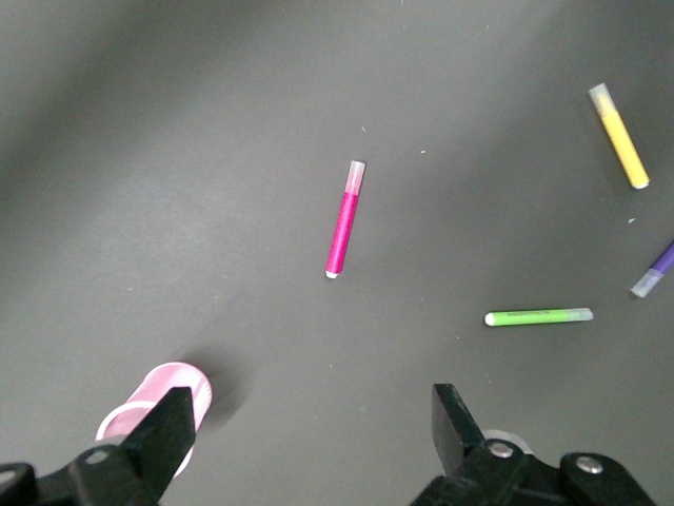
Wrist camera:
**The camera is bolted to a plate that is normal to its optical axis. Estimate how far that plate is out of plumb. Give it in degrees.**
80 degrees

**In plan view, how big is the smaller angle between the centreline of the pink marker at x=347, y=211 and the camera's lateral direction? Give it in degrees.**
76 degrees

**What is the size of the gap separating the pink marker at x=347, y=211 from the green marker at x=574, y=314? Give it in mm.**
187 mm

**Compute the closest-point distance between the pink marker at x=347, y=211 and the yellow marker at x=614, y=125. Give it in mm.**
272 mm

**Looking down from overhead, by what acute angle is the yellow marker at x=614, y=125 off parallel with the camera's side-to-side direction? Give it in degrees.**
59 degrees

